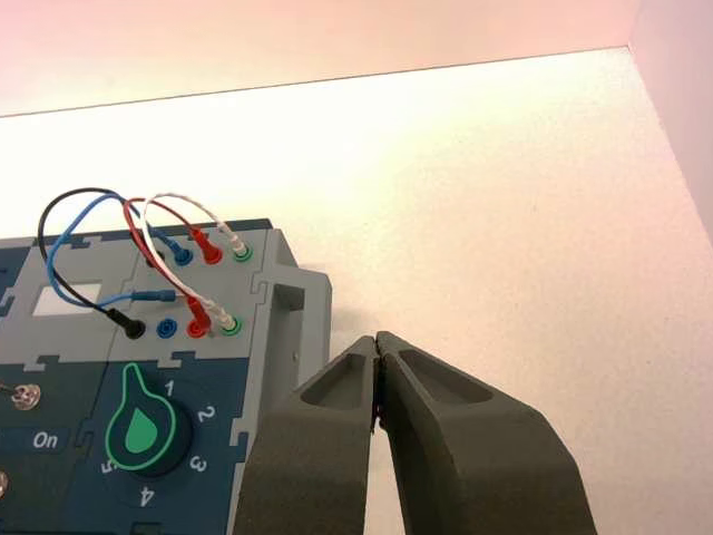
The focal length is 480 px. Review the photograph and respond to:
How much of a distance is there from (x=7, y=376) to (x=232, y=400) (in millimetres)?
168

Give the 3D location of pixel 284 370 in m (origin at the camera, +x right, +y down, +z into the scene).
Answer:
(-0.049, 0.070, 0.321)

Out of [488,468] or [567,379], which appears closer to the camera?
[488,468]

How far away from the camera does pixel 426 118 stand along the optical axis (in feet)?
1.69

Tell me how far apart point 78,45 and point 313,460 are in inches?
25.09

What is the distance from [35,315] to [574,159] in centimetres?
48.2

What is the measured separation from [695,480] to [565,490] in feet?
1.05

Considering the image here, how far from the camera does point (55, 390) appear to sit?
1.017 feet

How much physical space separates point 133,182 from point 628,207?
1.672 ft

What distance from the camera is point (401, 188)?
47.0 cm

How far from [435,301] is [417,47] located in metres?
0.31

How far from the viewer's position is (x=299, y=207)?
477 millimetres

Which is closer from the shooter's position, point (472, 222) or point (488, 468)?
point (488, 468)

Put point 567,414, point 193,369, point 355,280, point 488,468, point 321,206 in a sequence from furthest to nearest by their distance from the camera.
point 321,206, point 355,280, point 567,414, point 193,369, point 488,468

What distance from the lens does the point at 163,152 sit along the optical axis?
1.811 feet

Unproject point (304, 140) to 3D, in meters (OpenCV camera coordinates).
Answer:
(-0.058, -0.141, 0.526)

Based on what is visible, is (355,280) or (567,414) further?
(355,280)

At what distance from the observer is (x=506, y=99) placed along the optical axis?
0.51 m

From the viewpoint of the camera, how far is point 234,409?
28.6 centimetres

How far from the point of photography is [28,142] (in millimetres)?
601

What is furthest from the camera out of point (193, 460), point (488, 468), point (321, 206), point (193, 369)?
point (321, 206)

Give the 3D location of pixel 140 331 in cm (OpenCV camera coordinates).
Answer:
(-14.8, 4.4, 32.1)

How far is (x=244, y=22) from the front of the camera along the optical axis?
20.27 inches
